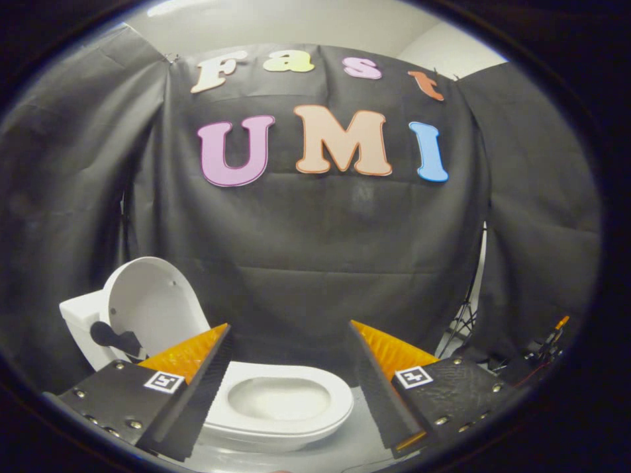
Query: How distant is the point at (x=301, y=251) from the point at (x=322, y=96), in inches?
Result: 27.9 in
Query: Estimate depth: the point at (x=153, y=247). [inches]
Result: 27.4 in
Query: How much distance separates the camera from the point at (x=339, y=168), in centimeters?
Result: 73.5 cm
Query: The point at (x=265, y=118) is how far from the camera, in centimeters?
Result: 70.1 cm
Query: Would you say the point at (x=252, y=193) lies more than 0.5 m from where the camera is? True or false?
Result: true
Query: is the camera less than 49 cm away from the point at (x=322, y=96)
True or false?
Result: false
